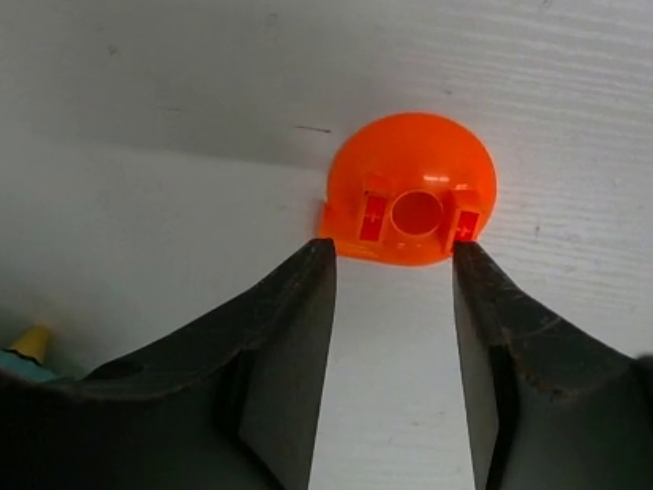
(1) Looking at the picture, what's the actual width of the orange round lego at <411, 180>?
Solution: 4.5 cm.
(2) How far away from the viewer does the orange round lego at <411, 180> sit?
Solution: 15.6 cm.
